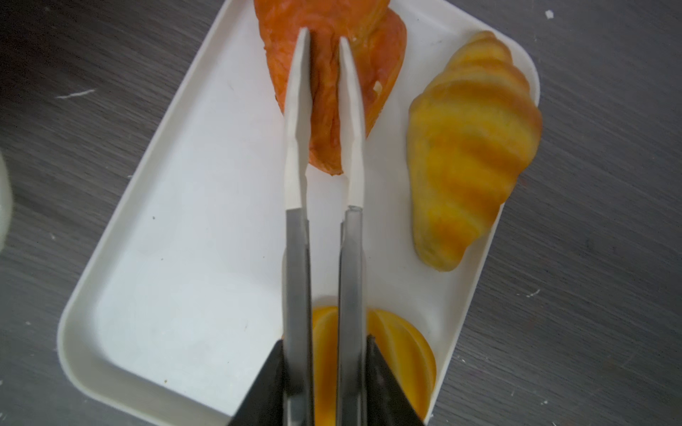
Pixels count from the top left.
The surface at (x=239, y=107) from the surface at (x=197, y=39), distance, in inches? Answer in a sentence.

Measured point to point, the surface at (x=239, y=107) and the surface at (x=197, y=39) are 2.1 inches apart.

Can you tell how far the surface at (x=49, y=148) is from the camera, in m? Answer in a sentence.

Looking through the camera, the surface at (x=49, y=148) is about 0.151 metres away.

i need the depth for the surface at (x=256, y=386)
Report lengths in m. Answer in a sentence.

The camera is separated from the surface at (x=256, y=386) by 0.061 metres.

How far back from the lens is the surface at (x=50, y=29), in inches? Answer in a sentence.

From the lens, the surface at (x=50, y=29) is about 6.1 inches away.

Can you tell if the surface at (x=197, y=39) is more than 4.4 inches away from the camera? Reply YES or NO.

YES.

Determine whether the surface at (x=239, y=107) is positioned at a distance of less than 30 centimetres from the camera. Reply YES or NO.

YES.

